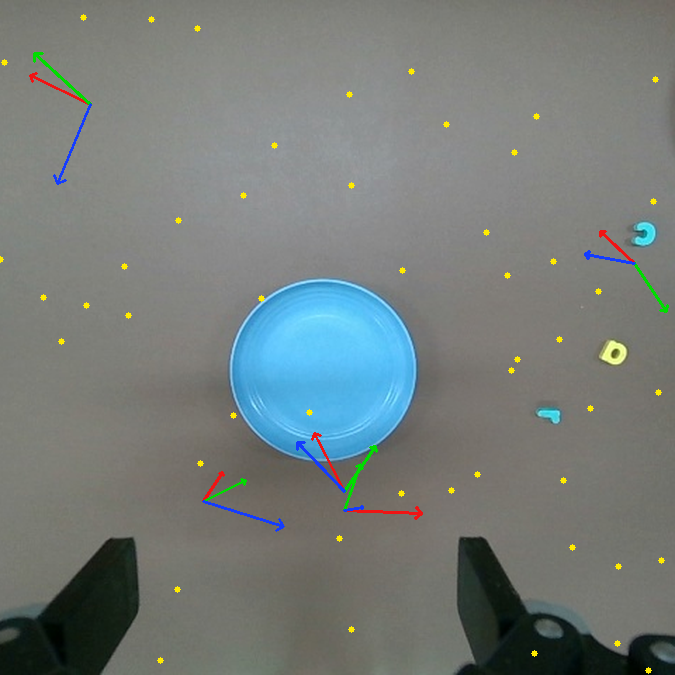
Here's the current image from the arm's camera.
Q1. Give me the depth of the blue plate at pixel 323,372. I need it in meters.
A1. 0.598 m

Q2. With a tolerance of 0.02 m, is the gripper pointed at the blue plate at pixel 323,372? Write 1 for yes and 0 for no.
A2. 1

